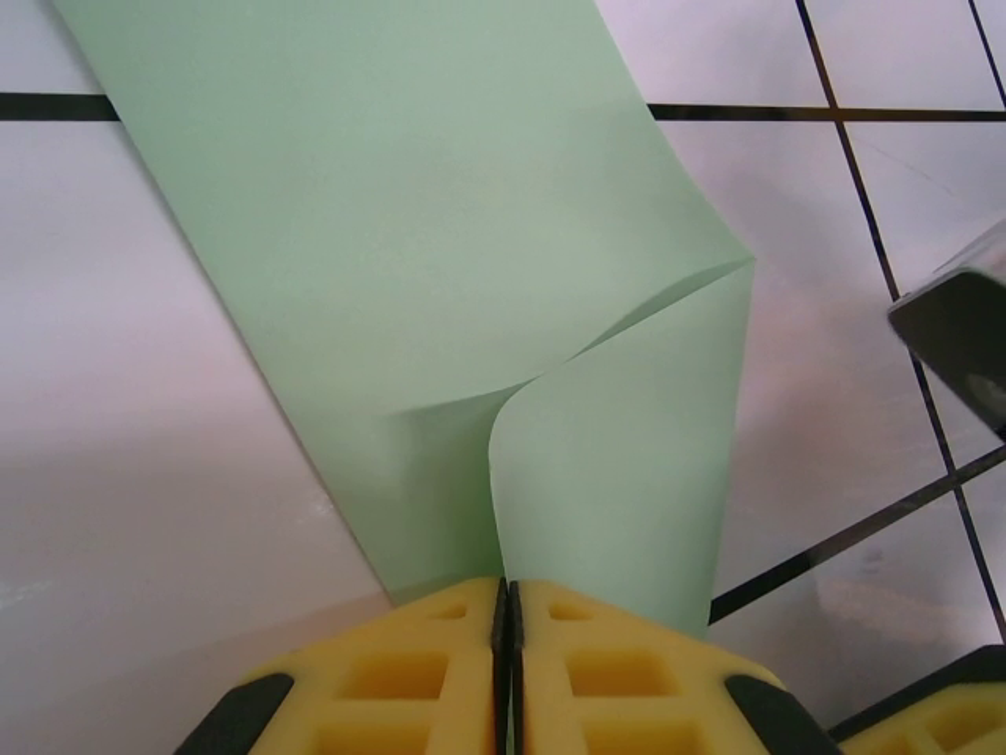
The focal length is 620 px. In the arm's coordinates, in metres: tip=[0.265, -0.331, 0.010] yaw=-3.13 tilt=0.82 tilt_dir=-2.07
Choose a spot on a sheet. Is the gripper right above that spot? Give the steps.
Sheet: pixel (411, 236)
Where the gripper would land: (497, 604)
Error right in the picture ≈ -0.017 m
Error up in the picture ≈ 0.058 m
Picture right, in the arm's axes = (cos(yaw), sin(yaw)) = (cos(-3.13), sin(-3.13)) = (-1.000, -0.012)
Picture up, in the arm's axes = (-sin(yaw), cos(yaw)) = (0.012, -1.000)
Move = error right × picture right + error up × picture up = -0.017 × (-1.000, -0.012) + 0.058 × (0.012, -1.000) = (0.018, -0.058) m
Target = tip + move = (0.265, -0.331) + (0.018, -0.058) = (0.283, -0.389) m
Length of the move = √(0.018² + (-0.058)²) = 0.061 m
Lined up (within 0.02 m)? 0.061 ≥ 0.02, so no
